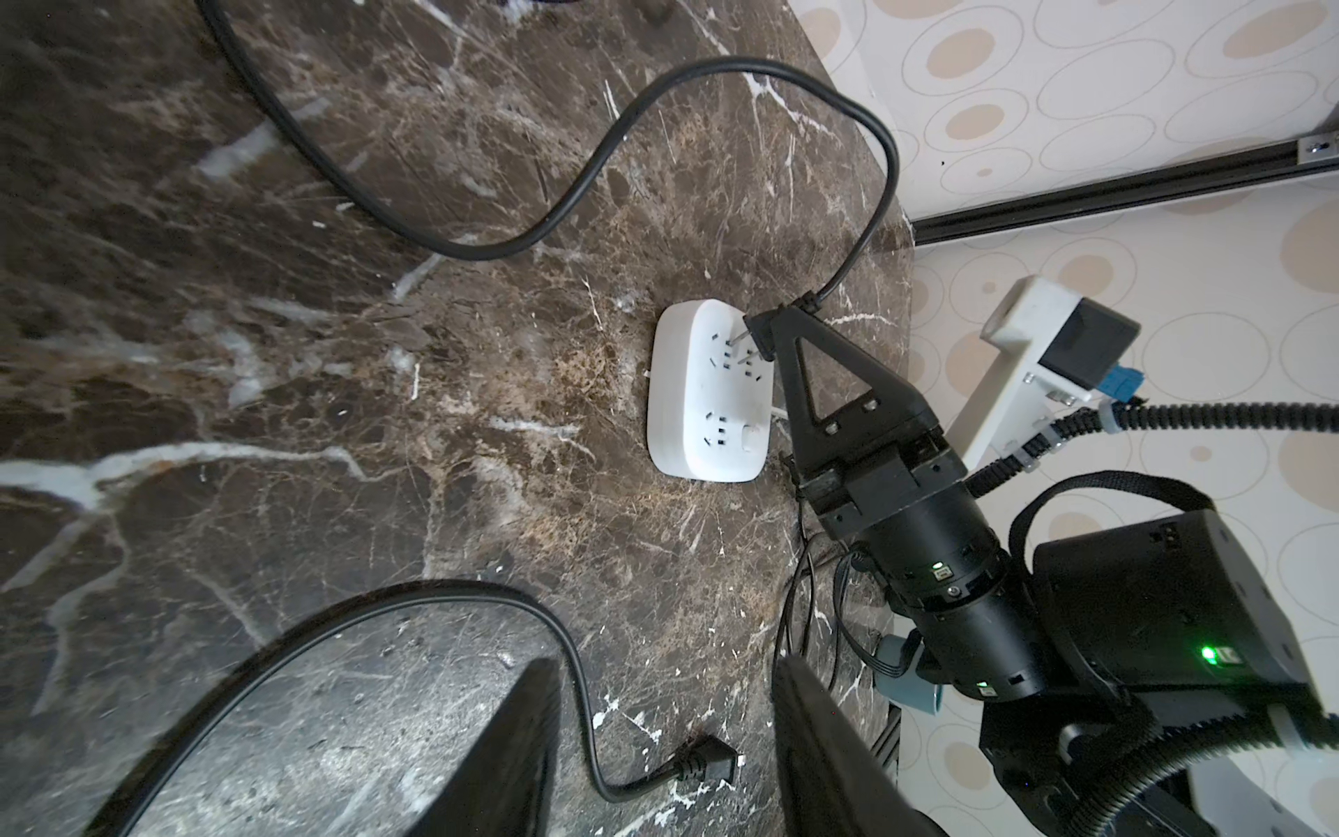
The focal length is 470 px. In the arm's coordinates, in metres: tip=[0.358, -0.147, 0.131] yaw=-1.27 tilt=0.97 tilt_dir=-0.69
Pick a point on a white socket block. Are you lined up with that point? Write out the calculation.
White socket block: at (706, 405)
Going straight down, the gripper lands at: (411, 566)
Offset right in the image ≈ 0.142 m
Offset up in the image ≈ 0.056 m
Image right, in the arm's axes = (cos(yaw), sin(yaw)) = (cos(-1.27), sin(-1.27)) = (0.296, -0.955)
Image up, in the arm's axes = (-sin(yaw), cos(yaw)) = (0.955, 0.296)
Move = offset right · image right + offset up · image up = 0.142 · (0.296, -0.955) + 0.056 · (0.955, 0.296) = (0.096, -0.119) m
New position = tip + move = (0.358, -0.147) + (0.096, -0.119) = (0.454, -0.266) m
Length of the move = √(0.096² + (-0.119)²) = 0.153 m
Lined up (within 0.02 m)? 0.153 ≥ 0.02, so no
